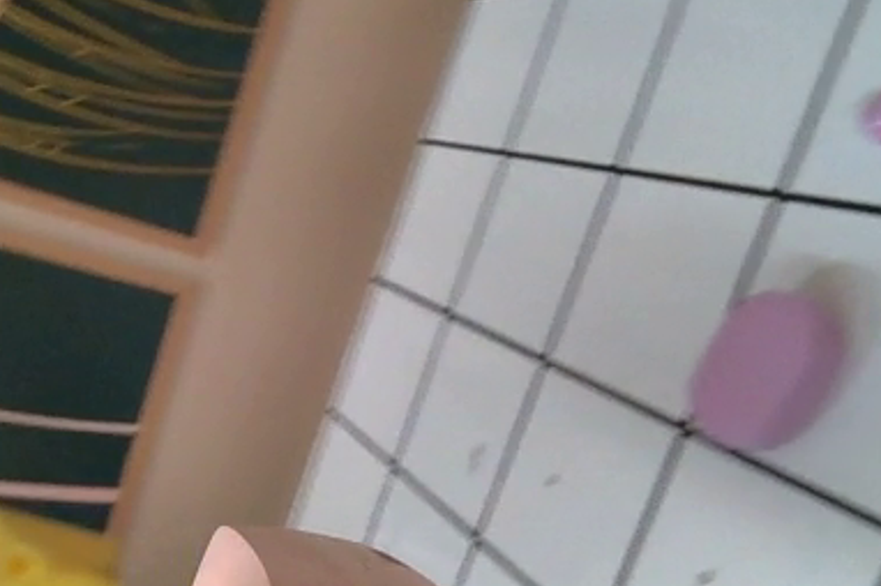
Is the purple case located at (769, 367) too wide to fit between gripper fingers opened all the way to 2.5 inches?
No.
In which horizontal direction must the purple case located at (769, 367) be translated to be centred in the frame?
left
